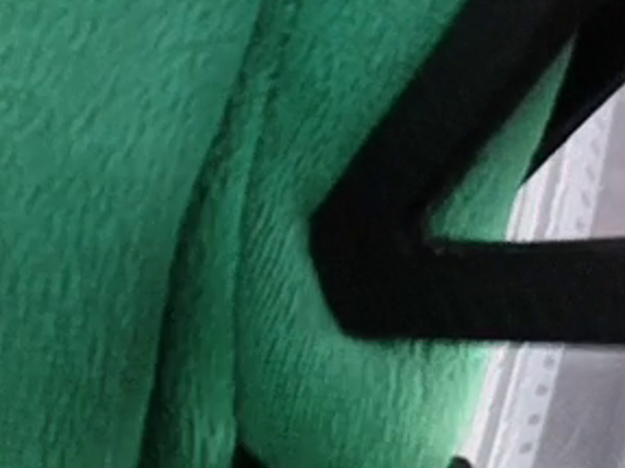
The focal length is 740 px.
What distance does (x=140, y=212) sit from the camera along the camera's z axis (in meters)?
0.073

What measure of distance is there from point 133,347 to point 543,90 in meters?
0.053

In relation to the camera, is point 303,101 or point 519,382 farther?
point 519,382

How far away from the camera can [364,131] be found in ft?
0.271

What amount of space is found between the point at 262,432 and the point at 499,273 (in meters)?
0.033

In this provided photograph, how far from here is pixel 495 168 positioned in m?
0.084

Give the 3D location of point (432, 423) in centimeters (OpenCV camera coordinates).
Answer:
(1.4, 2.2, 8.5)

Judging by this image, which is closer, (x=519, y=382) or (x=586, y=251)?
(x=586, y=251)

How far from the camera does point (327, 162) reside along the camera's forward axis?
0.083m

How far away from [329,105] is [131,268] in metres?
0.028

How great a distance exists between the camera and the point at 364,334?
0.280ft

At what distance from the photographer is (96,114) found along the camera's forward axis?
67 millimetres

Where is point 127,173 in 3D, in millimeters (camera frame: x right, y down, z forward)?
(-18, -6, 71)

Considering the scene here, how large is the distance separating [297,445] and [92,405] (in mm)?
24

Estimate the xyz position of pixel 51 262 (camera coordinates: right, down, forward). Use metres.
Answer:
(-0.024, 0.003, 0.067)

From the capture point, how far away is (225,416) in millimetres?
85

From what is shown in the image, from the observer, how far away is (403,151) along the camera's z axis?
81mm

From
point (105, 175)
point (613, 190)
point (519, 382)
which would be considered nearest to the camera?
point (105, 175)

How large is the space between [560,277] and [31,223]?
5.2 centimetres

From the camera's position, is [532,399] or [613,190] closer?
[532,399]

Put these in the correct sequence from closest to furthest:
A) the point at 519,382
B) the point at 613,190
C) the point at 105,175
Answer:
the point at 105,175 < the point at 519,382 < the point at 613,190

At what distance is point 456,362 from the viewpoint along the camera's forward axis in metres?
0.088
